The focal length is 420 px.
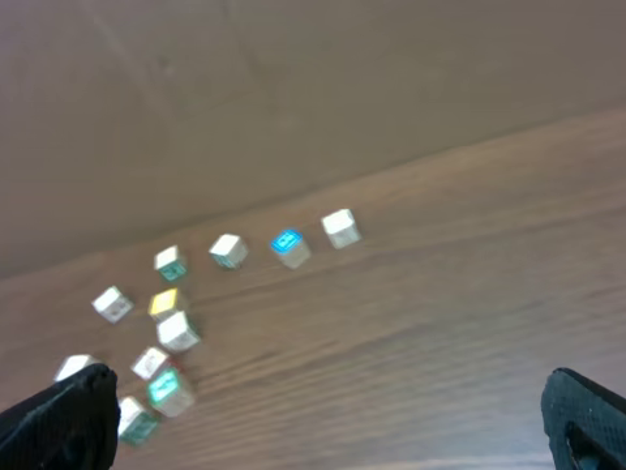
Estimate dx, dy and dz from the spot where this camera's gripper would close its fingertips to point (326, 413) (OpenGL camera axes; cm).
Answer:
(0.7, -12.1, -27.4)

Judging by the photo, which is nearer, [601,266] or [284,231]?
[601,266]

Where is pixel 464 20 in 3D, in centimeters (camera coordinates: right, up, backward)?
(16.0, 22.6, -43.2)

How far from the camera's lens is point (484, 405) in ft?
1.04

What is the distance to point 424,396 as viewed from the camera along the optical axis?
0.34 meters

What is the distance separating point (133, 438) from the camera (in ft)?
1.38

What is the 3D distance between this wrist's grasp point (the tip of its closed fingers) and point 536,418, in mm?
275

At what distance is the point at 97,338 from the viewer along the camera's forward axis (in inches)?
22.39

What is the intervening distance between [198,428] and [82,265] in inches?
16.94

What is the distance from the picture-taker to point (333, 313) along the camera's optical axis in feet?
1.44

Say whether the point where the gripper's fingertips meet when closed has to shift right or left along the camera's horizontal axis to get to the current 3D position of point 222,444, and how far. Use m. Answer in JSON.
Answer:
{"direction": "left", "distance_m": 0.088}

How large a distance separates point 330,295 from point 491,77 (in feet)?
1.01

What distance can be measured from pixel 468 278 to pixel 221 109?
35.7 cm

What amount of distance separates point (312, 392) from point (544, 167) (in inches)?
13.69

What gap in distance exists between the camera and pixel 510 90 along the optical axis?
481 millimetres

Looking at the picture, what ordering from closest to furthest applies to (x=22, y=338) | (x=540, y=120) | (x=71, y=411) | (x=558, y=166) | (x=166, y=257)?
(x=71, y=411), (x=558, y=166), (x=540, y=120), (x=166, y=257), (x=22, y=338)

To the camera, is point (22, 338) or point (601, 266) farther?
point (22, 338)

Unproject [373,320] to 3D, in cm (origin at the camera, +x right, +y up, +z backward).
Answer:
(6.1, -8.4, -41.4)

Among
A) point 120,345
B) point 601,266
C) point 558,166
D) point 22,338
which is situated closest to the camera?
point 601,266

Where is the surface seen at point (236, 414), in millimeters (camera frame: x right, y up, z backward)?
(-71, -170, -405)

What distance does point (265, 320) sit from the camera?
0.47 m

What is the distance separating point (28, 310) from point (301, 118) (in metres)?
0.53

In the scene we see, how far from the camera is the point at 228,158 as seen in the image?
0.59 m

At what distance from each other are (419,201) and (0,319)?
2.230 feet

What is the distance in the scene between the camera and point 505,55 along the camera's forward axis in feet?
1.49

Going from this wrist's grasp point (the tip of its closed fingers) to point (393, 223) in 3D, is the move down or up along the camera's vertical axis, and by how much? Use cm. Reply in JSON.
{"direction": "up", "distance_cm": 4.8}
